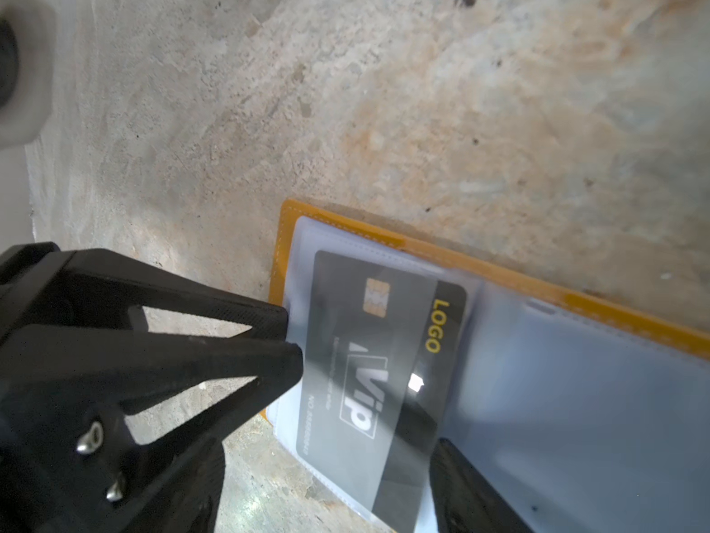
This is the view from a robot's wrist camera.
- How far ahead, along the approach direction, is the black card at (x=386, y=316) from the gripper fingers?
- 3.0 cm ahead.
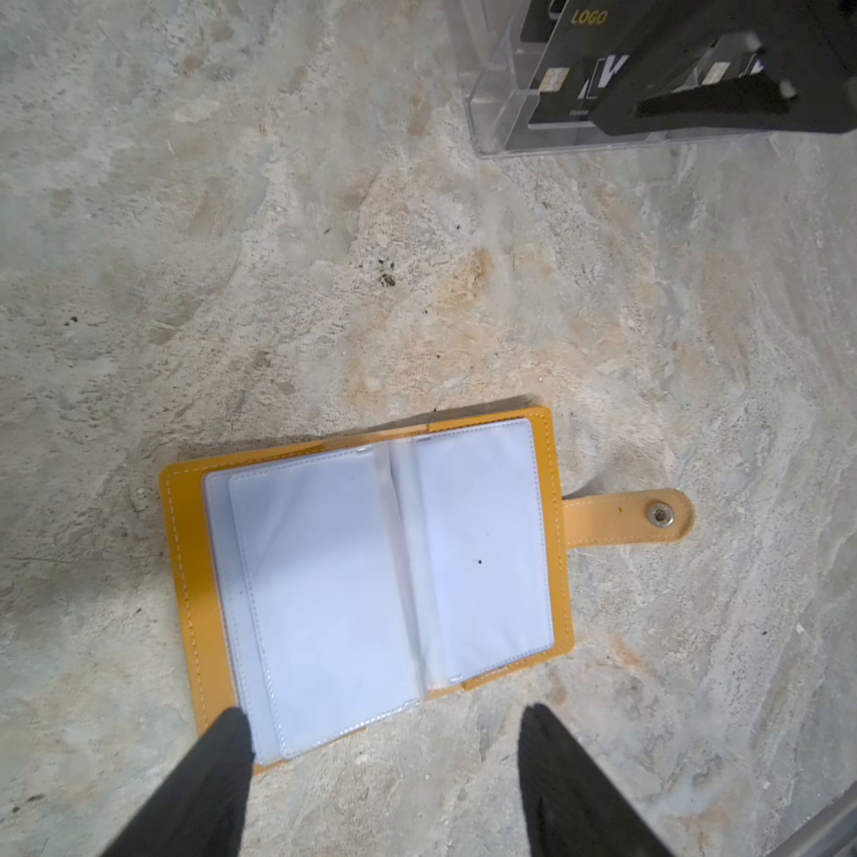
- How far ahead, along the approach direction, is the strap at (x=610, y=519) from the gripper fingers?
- 11.1 cm ahead.
